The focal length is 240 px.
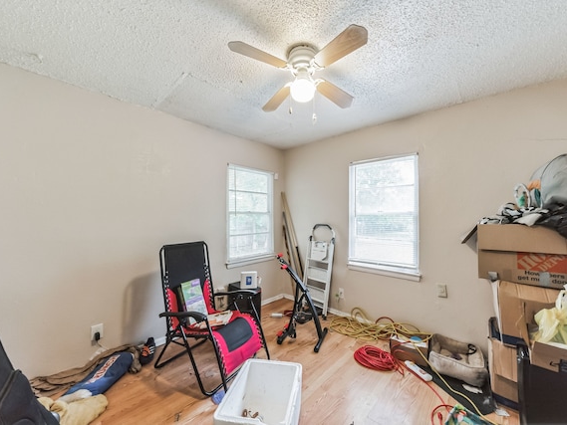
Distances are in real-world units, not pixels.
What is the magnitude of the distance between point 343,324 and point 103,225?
262cm

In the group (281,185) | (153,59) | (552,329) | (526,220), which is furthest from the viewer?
(281,185)

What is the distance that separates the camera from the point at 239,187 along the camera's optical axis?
3227 mm

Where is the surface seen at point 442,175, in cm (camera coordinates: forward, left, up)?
(221, -157, 36)

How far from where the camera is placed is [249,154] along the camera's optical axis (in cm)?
330

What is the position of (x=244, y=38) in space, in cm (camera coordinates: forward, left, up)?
(146, 23, 106)

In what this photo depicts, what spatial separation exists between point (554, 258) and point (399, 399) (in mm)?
1366

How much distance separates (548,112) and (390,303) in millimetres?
2159

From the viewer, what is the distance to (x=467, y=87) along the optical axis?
6.06 ft

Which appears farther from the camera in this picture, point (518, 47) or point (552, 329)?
point (518, 47)

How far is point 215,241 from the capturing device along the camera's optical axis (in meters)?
2.94

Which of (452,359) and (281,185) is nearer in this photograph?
(452,359)

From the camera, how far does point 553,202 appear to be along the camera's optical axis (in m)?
1.32

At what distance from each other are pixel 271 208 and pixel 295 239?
1.93 feet

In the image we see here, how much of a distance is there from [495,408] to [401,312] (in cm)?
105

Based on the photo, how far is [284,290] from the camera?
3.67 meters

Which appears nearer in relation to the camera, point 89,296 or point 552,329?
point 552,329

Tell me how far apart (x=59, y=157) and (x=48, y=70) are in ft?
2.05

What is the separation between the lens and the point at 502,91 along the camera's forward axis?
1.88 meters

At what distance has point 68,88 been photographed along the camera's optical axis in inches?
79.3

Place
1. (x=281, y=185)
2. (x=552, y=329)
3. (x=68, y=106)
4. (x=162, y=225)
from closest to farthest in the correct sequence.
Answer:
(x=552, y=329) < (x=68, y=106) < (x=162, y=225) < (x=281, y=185)

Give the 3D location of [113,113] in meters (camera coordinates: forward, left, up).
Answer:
(2.22, 1.51, 0.88)

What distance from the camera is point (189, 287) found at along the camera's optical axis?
227 centimetres
